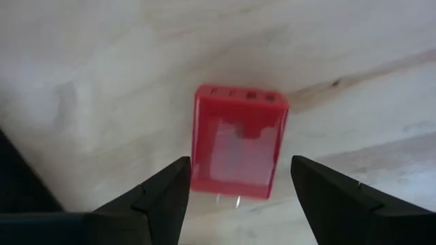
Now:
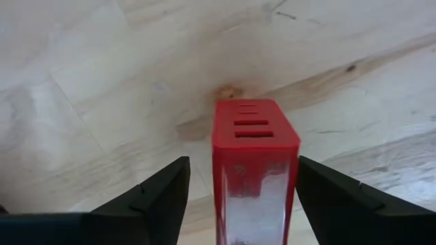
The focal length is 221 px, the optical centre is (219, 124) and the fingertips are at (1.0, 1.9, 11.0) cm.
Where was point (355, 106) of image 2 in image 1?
[339, 115]
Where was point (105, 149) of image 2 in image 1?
[130, 138]
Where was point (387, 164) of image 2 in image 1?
[366, 166]
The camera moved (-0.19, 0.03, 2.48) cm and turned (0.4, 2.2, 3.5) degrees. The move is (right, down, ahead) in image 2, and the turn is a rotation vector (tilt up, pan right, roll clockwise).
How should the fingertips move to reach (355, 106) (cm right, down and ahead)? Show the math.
In image 1: (339, 115)
Lens distortion: small
Corrected for the turn = (339, 115) rotated by (-0.4, -2.2, -3.5) degrees = (327, 110)
Parallax in x = 327 − 355 = -28 px
Pixels from centre = 327 − 219 = 108 px
Depth = (focal length × move right − pixels from centre × move ahead) / parallax = (221 × (-0.19) − 108 × 2.48) / (-28) = (-41.99 − 267.84) / (-28) = -309.83 / (-28) = 11.1 cm
Right of the camera = (x − centre x) × depth / focal length = (355 − 219) × 11.1 / 221 = 6.8 cm
Down from the camera = (y − centre y) × depth / focal length = (106 − 124) × 11.1 / 221 = -0.9 cm
From the fingertips = (right, down, depth) − fingertips = (6.8, -0.9, 11.1) − (1.0, 1.9, 11.0) = (5.8, -2.8, 0.1) cm
Would closing now pinch that exact spot? no
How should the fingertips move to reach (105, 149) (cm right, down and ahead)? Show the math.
In image 1: (130, 138)
Lens distortion: small
Corrected for the turn = (130, 138) rotated by (-0.4, -2.2, -3.5) degrees = (121, 146)
Parallax in x = 121 − 105 = 16 px
Pixels from centre = 121 − 219 = -98 px
Depth = (focal length × move right − pixels from centre × move ahead) / parallax = (221 × (-0.19) − (-98) × 2.48) / 16 = (-41.99 − (-243.04)) / 16 = 201.05 / 16 = 12.6 cm
Right of the camera = (x − centre x) × depth / focal length = (105 − 219) × 12.6 / 221 = -6.5 cm
Down from the camera = (y − centre y) × depth / focal length = (149 − 124) × 12.6 / 221 = 1.4 cm
From the fingertips = (right, down, depth) − fingertips = (-6.5, 1.4, 12.6) − (1.0, 1.9, 11.0) = (-7.5, -0.5, 1.6) cm
Would closing now pinch that exact spot? no
